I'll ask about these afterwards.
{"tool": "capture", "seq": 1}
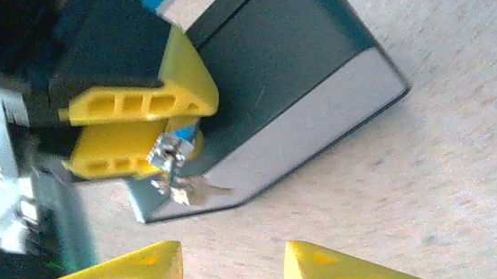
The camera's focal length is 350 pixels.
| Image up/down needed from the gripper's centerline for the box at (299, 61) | up |
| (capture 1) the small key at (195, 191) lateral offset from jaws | left 18mm |
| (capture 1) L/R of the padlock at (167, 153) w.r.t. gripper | left |
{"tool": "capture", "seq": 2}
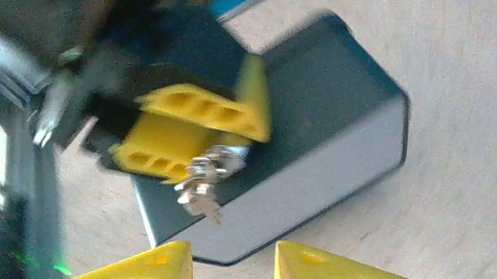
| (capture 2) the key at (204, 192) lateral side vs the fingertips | left |
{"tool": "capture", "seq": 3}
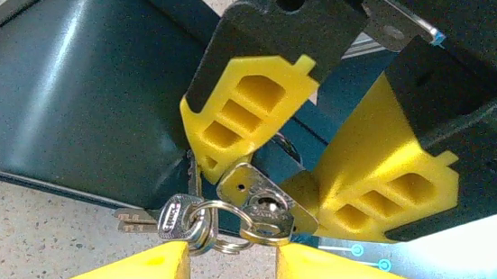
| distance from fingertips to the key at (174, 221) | 21mm |
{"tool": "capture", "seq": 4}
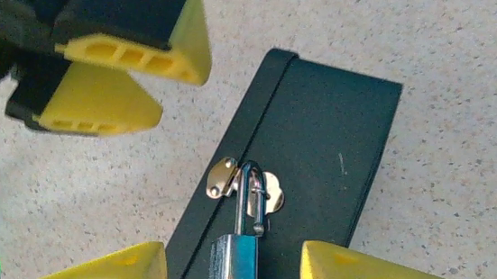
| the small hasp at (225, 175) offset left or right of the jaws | left 3mm |
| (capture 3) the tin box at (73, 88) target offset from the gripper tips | left 45mm; up 38mm; forward 25mm |
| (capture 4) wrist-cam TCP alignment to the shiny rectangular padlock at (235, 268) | right 2mm; down 37mm |
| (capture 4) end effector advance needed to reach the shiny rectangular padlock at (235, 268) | 30mm |
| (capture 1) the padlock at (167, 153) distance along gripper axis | 72mm |
